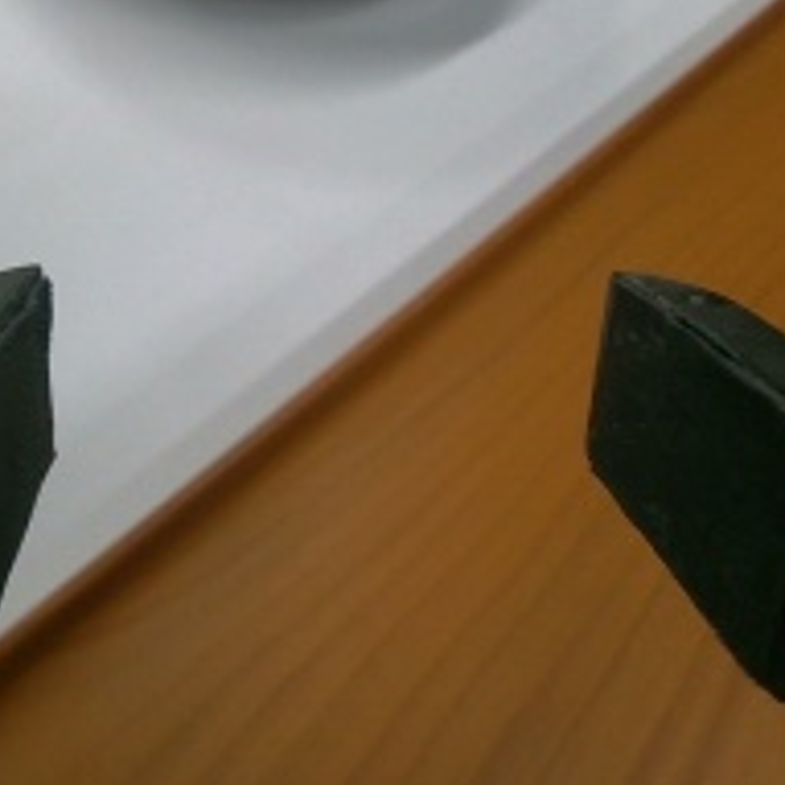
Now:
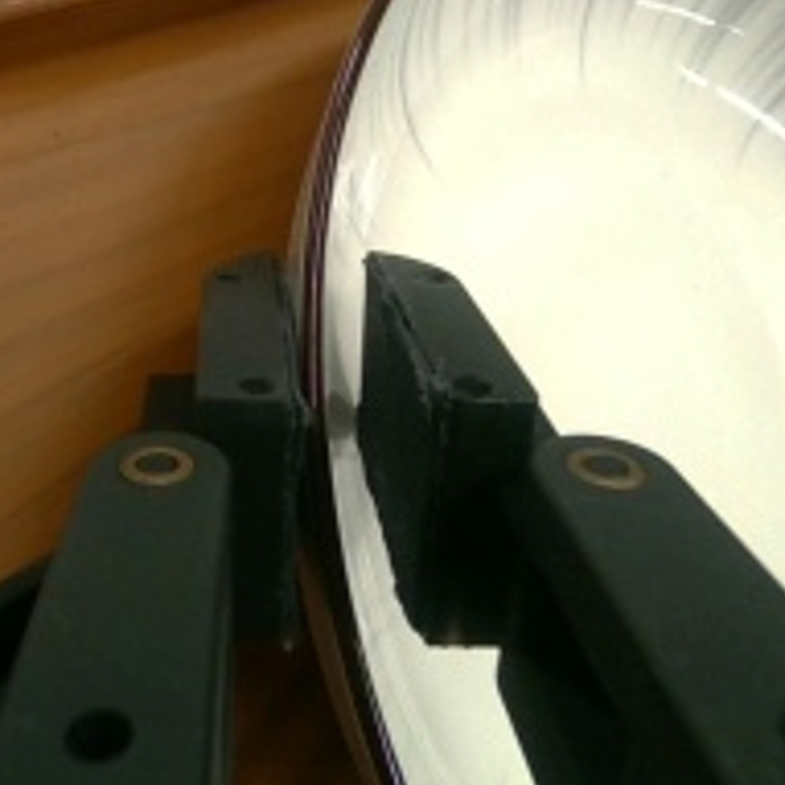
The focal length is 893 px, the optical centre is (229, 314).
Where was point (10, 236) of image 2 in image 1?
[298, 576]
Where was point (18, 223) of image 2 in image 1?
[300, 566]
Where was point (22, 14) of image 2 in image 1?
[265, 433]
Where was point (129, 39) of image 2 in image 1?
[331, 409]
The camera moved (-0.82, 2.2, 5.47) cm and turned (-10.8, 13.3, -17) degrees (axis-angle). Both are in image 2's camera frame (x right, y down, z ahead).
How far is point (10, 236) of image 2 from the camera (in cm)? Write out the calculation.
Same point in image 1: (298, 576)
Lens distortion: small
Without the rotation = (298, 576) rotated by (10.8, -13.3, 17) degrees = (39, 383)
Parallax in y = 383 - 236 = 147 px
Pixels from centre = 383 - 314 = 69 px
Depth = (focal length · move down - pixels from centre · move ahead) / parallax = (893 · 2.2 - 69 · 5.47) / 147 = (1964.6 - 377.43) / 147 = 1587.17 / 147 = 10.8 cm
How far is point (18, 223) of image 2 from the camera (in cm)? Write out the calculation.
Same point in image 1: (300, 566)
Lens distortion: small
Without the rotation = (300, 566) rotated by (10.8, -13.3, 17) degrees = (44, 375)
Parallax in y = 375 - 223 = 152 px
Pixels from centre = 375 - 314 = 61 px
Depth = (focal length · move down - pixels from centre · move ahead) / parallax = (893 · 2.2 - 61 · 5.47) / 152 = (1964.6 - 333.67) / 152 = 1630.93 / 152 = 10.7 cm
